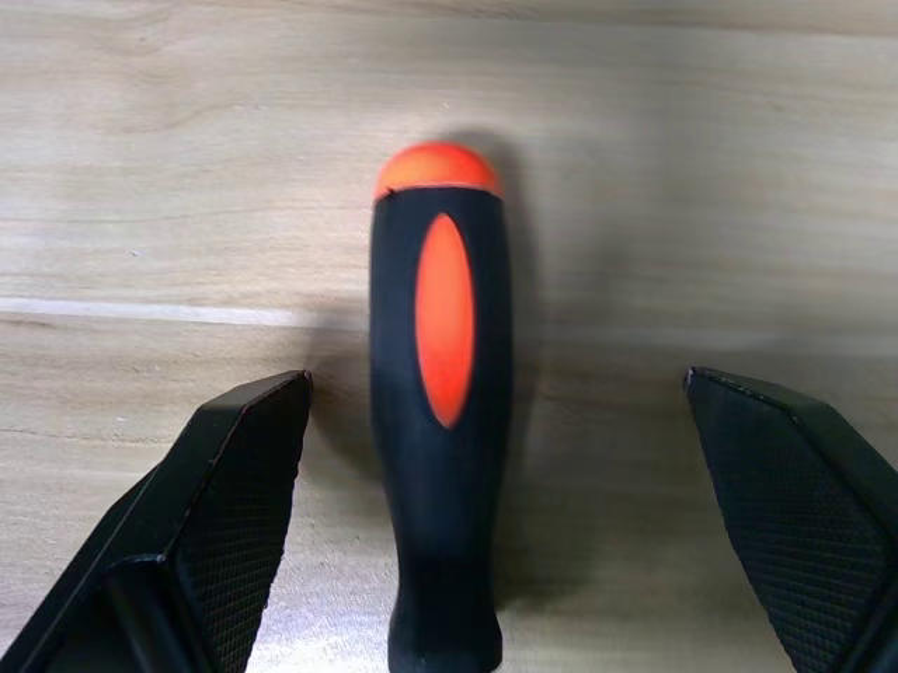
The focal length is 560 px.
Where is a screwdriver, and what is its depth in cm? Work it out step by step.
Pixel: (438, 405)
Endpoints: (372, 407), (510, 407)
Size in pixels = 510 - 372 = 138 px
Actual size ~ 2.3 cm
Depth = focal length * actual size / size in pixels = 560 * 2.3 / 138 = 9.3 cm
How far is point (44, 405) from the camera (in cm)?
11.2
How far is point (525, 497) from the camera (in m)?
0.104
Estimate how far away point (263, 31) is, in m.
0.123
